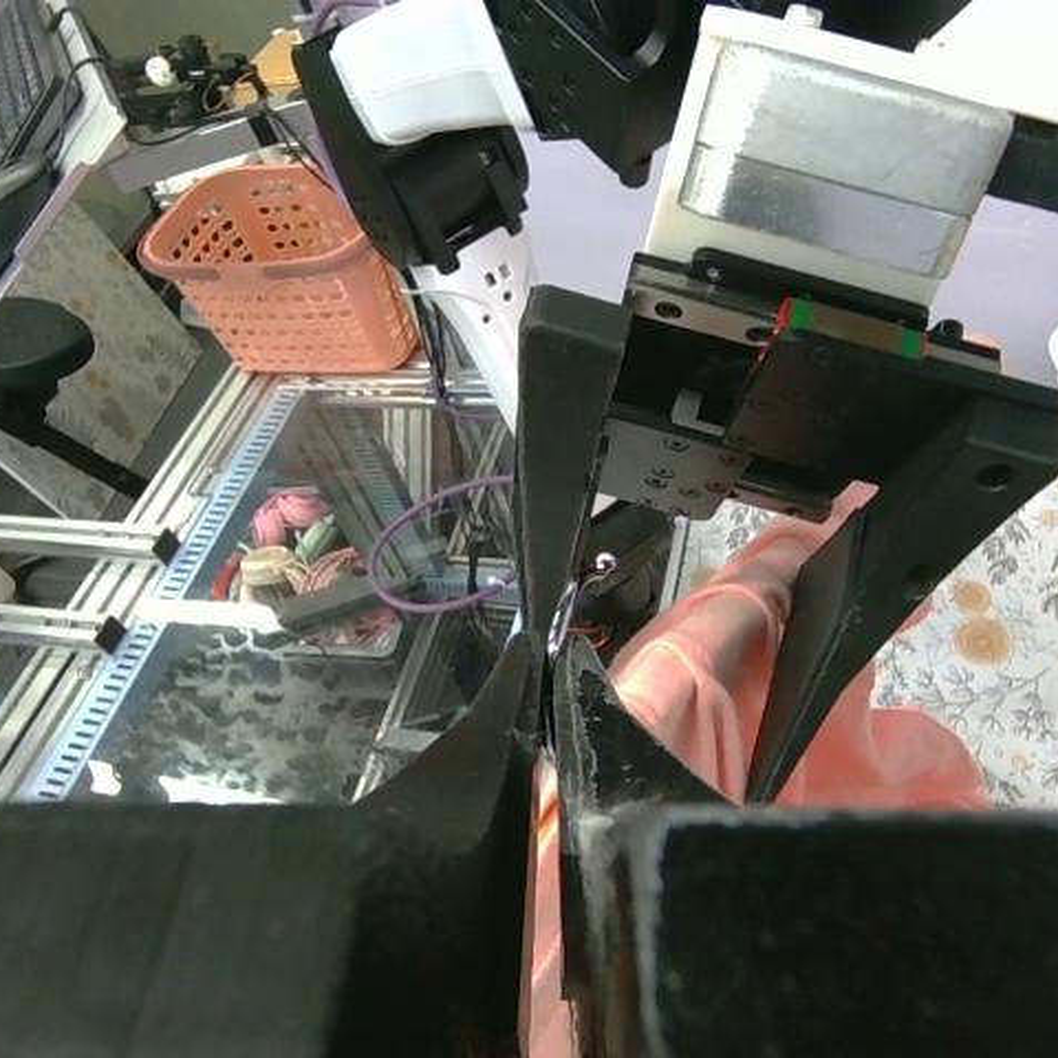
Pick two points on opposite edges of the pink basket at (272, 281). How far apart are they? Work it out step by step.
True span ≈ 30.6 cm
Edges: (197, 185), (375, 371)
Span in the image = √((375 - 197)² + (371 - 185)²) = 257 px
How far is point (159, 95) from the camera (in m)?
1.25
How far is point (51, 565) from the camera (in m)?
0.93
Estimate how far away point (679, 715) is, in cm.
21.6
